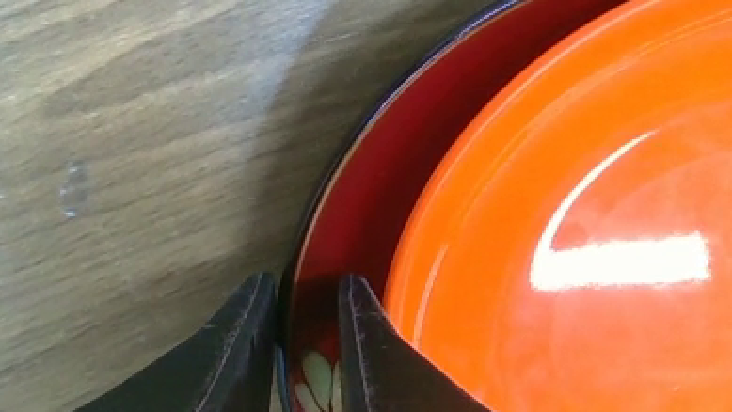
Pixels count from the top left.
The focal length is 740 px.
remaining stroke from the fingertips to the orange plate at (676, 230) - 13 mm
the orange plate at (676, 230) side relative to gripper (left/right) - right
